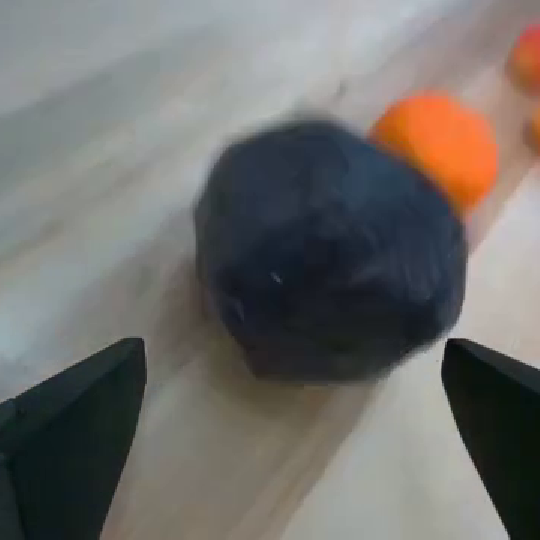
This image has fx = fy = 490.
Prompt: Does the dark purple plum fit in 3.3 cm of space side to side? Answer yes or no.
Response: No

Prompt: Let me know the depth of the dark purple plum. I need it in cm. A rough figure will do.
Response: Roughly 9 cm

